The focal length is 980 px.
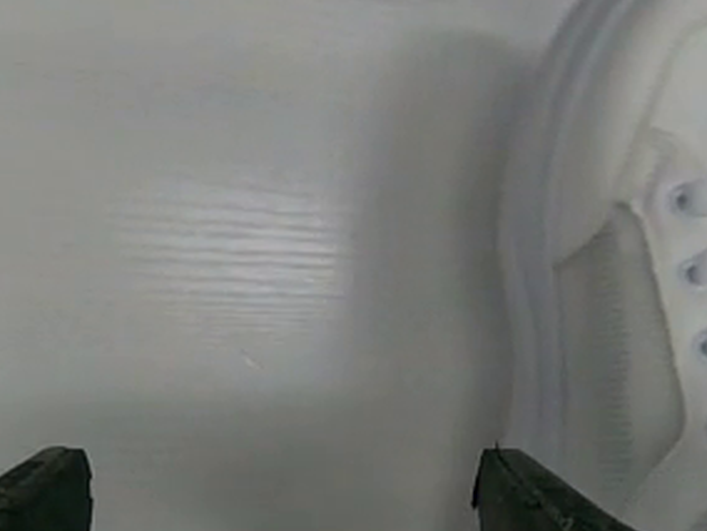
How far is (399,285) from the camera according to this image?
0.345 meters

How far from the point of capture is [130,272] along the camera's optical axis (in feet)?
1.014

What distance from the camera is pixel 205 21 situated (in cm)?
32.5

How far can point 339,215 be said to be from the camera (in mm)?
338

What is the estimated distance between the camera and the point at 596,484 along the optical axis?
260 millimetres

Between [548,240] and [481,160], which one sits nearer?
[548,240]

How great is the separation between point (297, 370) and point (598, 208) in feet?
0.385

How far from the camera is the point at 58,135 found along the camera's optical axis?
0.304 metres

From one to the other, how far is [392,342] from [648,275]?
0.108 meters

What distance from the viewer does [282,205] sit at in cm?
33.0

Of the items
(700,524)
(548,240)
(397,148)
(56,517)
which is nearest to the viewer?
(56,517)

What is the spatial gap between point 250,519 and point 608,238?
0.147 metres

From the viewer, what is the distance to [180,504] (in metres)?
0.309

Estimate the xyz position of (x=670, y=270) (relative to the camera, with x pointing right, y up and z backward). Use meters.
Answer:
(0.083, -0.002, -0.258)

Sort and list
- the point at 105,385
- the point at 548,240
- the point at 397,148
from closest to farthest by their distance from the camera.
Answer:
the point at 548,240, the point at 105,385, the point at 397,148

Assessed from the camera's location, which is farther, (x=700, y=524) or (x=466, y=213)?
(x=466, y=213)

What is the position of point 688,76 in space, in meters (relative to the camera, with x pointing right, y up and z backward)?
(0.090, 0.050, -0.270)

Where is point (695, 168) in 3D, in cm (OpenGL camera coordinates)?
(9.1, 2.5, -26.6)

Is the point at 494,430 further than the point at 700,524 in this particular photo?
Yes

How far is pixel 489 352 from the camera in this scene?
357 mm

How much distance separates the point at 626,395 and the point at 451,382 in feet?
0.329

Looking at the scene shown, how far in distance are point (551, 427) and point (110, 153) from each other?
0.159 m

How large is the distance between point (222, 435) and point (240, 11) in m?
0.140
